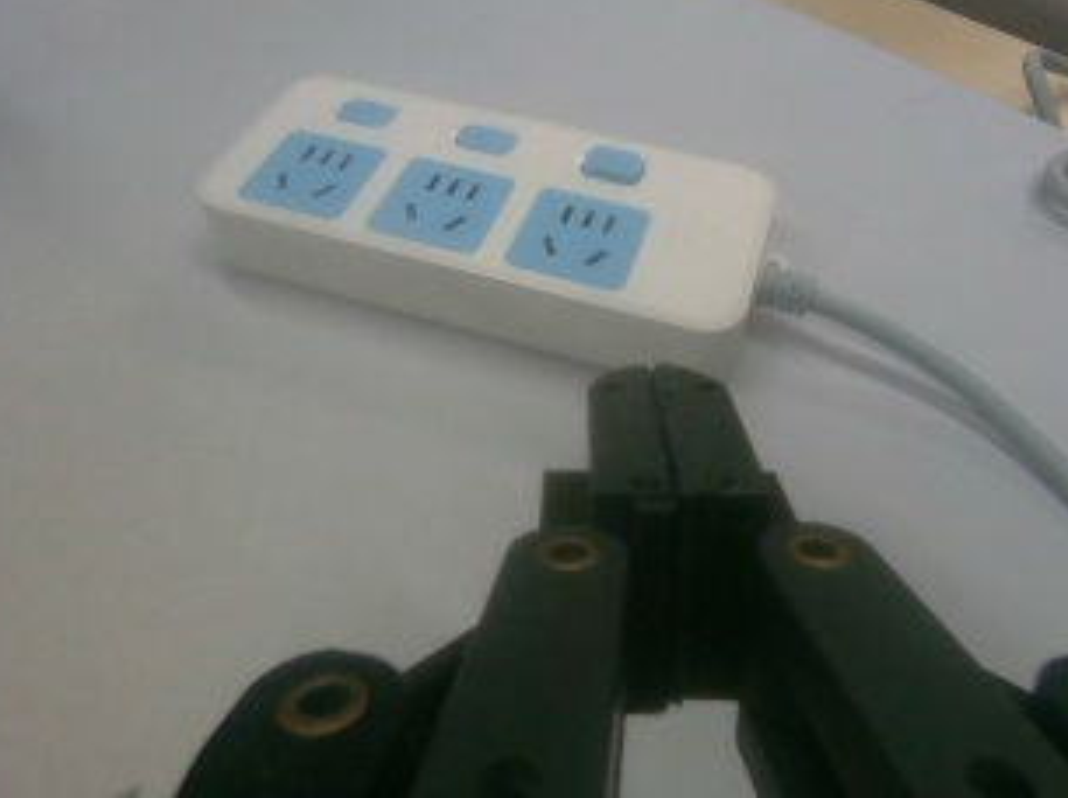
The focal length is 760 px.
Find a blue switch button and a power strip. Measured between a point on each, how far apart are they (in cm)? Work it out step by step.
Blue switch button: pixel (614, 162), depth: about 23.3 cm
Power strip: pixel (551, 236), depth: about 21.6 cm
Offset across the image: about 3.2 cm
Depth offset = 23.3 - 21.6 = 1.7 cm
Total distance = sqrt(offset across the image^2 + depth offset^2) = sqrt(3.2^2 + 1.7^2) = 3.6 cm
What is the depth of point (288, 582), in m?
0.19
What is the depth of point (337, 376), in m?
0.22
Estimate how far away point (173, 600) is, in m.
0.18
